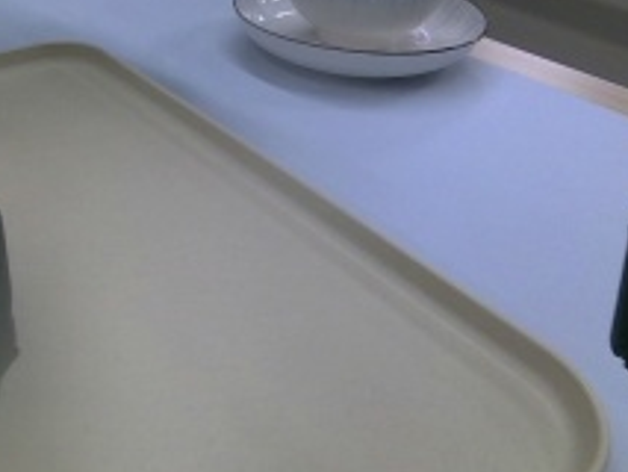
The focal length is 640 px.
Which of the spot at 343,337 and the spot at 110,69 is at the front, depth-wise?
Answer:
The spot at 343,337.
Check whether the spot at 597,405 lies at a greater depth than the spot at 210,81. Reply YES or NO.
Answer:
NO.
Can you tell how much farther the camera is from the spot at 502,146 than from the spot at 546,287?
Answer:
96 mm.
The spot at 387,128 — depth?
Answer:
375 mm.
